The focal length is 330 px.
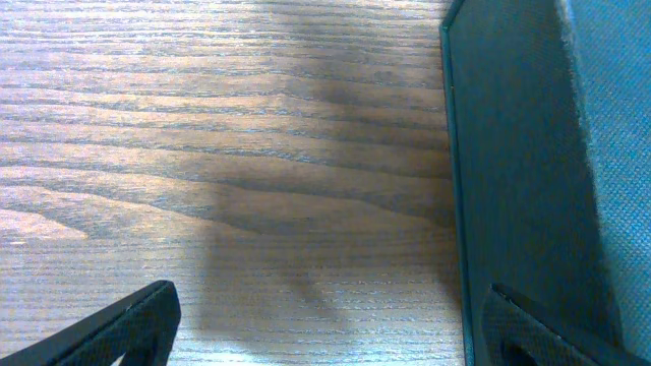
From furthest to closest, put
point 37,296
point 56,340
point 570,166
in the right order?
point 37,296 → point 570,166 → point 56,340

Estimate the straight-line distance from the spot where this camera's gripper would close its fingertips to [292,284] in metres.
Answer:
0.055

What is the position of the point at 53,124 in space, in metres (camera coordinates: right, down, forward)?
(-0.135, -0.029, 0.160)

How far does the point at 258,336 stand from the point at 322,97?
0.115m

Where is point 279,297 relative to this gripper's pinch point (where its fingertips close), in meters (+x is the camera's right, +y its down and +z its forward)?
(-0.021, 0.017, 0.050)

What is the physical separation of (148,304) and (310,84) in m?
0.122

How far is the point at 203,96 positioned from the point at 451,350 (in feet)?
0.542

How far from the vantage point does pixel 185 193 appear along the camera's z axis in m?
0.154

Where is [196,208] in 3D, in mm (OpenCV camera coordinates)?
(-61, 12, 153)

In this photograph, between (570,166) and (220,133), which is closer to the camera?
(570,166)

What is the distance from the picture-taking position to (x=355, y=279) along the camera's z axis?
0.485 feet

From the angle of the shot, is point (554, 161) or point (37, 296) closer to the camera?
point (554, 161)

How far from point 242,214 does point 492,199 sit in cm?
10.6

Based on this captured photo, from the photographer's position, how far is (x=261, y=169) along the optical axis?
0.157 metres

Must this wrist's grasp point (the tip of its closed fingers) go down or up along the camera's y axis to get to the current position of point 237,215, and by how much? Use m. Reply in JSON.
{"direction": "up", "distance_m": 0.019}

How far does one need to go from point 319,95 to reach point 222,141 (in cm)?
5.3

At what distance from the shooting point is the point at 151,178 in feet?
0.510

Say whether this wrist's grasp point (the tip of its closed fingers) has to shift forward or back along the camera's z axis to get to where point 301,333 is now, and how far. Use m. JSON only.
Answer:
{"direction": "forward", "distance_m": 0.047}

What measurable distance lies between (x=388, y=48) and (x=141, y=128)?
13.1cm

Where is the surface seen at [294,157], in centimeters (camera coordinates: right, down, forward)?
(-1.6, -1.3, 15.9)

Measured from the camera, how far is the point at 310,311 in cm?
14.4

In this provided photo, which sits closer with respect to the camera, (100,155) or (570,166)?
(570,166)

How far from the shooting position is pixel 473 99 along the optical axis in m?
0.141

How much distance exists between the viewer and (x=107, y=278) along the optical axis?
0.477 feet

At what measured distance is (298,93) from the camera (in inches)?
6.54

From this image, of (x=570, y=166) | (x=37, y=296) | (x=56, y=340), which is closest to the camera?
(x=56, y=340)

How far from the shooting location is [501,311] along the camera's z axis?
8.3 centimetres
